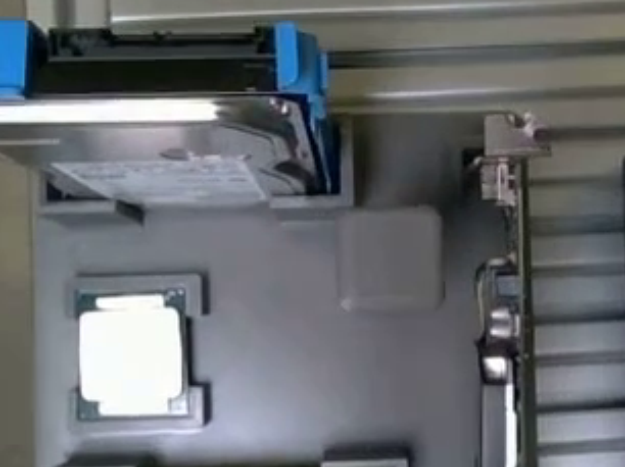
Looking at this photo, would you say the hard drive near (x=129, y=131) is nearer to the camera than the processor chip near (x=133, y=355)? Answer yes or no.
yes
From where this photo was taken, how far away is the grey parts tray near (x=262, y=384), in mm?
approx. 348 millimeters
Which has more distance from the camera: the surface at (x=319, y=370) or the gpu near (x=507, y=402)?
the surface at (x=319, y=370)
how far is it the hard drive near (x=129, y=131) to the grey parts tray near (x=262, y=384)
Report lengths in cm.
approx. 15.5 centimeters
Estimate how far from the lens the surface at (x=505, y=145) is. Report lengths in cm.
approx. 22.6 centimeters
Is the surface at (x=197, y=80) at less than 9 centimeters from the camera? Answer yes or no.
no
